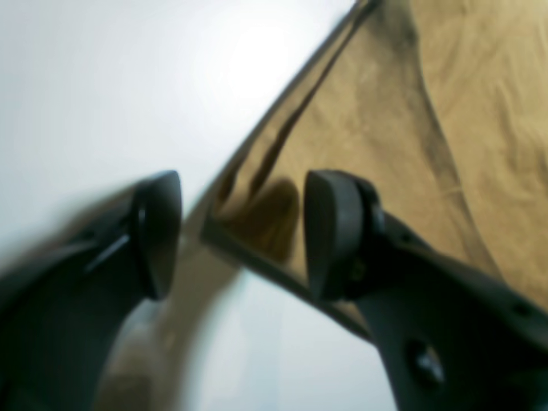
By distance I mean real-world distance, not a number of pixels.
Going straight from the point at [269, 264] to the point at [494, 191] covers 17 centimetres.
The camera is separated from the point at [31, 152] by 10 centimetres.
distance from the point at [28, 200] to the point at [109, 51] is roughly 6 centimetres
Relative to the point at [109, 51], the point at [379, 44] is further back by 5 centimetres.
